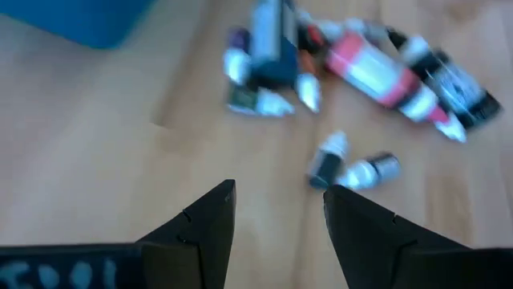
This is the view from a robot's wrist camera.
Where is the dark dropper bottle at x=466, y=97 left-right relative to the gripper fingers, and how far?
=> 6.6 inches right
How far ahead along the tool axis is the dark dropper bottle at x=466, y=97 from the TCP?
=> 5.0 inches
